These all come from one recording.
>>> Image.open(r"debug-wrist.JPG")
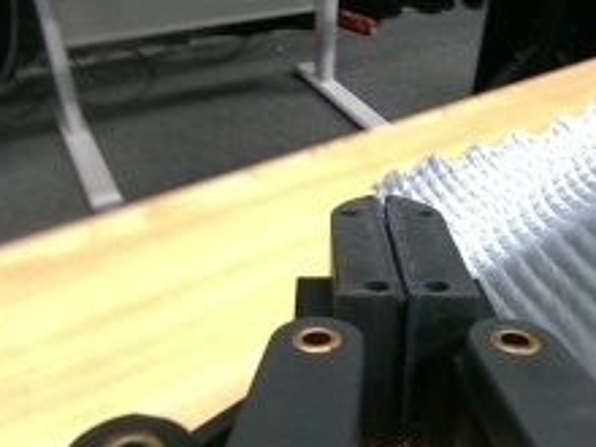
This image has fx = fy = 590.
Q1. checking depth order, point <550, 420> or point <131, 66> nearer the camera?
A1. point <550, 420>

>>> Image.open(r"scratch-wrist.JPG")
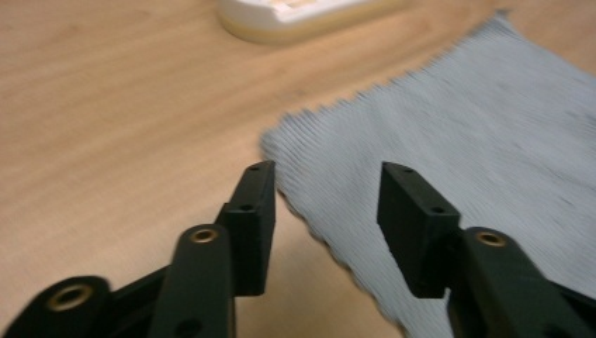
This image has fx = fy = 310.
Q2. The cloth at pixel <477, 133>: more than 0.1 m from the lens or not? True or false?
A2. True.

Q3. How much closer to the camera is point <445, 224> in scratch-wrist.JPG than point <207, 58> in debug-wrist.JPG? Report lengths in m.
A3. 1.84

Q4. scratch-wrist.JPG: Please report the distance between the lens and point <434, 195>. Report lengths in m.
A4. 0.08

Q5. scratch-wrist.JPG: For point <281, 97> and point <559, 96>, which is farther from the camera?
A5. point <559, 96>

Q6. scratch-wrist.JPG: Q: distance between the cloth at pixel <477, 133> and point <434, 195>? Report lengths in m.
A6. 0.12

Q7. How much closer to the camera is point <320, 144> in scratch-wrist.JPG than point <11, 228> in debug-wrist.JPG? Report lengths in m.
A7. 1.13

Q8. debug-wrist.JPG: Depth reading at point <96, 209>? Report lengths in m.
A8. 1.30

